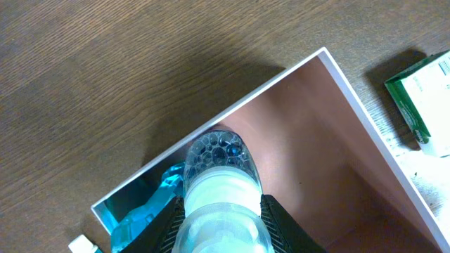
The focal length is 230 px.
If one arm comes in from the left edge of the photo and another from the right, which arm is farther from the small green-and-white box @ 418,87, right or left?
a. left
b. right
a
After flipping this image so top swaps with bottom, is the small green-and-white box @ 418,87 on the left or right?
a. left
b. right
b
